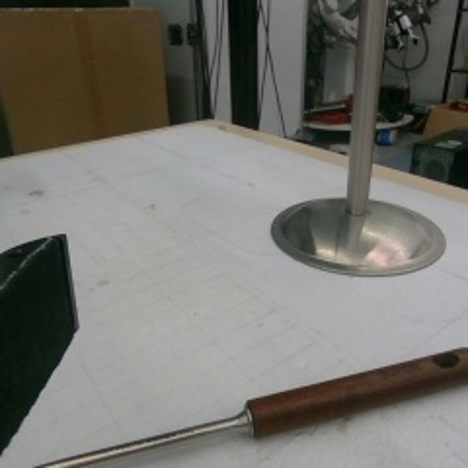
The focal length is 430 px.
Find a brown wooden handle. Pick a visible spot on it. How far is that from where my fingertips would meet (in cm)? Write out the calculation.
Where the fingertips would meet: at (261, 258), depth ≈ 11.2 cm
Brown wooden handle: at (314, 404), depth ≈ 19.1 cm
Ahead = object depth − fingertip depth = 19.1 − 11.2 = 7.9 cm
Right of the fingertips ≈ 3.1 cm
Down from the fingertips ≈ 7.1 cm
Total distance = √(ahead² + right² + down²) = √(7.9² + 3.1² + 7.1²) = 11.1 cm
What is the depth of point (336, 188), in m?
0.47
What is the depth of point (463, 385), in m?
0.21
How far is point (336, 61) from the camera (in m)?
3.04
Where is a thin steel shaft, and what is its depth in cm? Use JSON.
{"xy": [234, 424], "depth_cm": 19.2}
